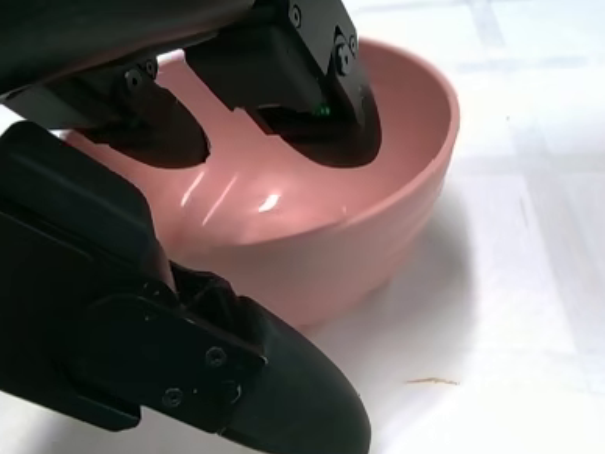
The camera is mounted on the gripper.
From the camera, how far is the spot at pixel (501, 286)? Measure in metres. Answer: 0.190 m.
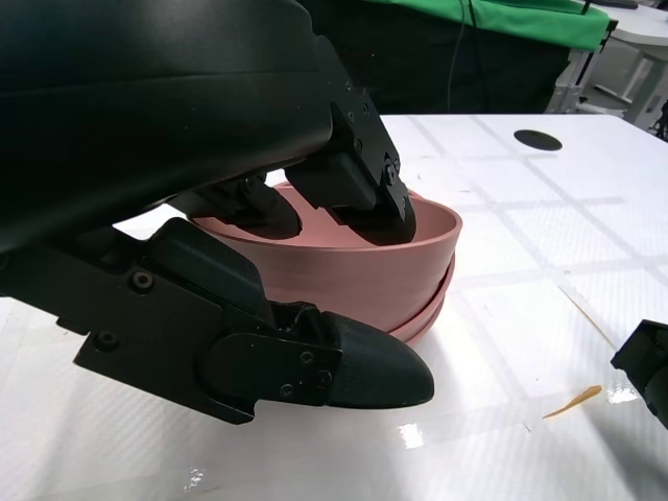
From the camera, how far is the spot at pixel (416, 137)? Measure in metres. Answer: 0.496 m.
